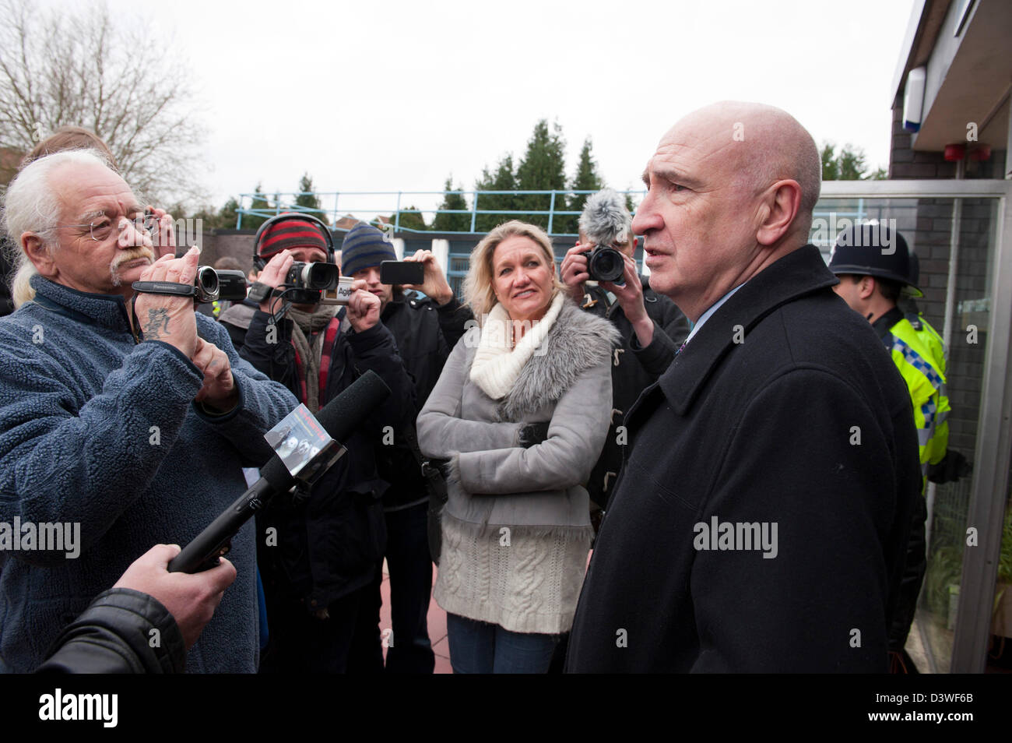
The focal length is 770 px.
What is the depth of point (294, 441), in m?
1.03
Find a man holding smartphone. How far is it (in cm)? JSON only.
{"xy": [402, 453], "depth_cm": 198.8}
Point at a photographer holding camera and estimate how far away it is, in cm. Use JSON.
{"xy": [351, 493], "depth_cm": 177.6}
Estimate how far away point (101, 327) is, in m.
1.24
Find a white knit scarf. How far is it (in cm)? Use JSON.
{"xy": [500, 352], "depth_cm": 182.2}
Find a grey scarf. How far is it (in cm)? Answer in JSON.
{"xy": [313, 352], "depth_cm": 186.7}
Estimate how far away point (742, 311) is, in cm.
102.8
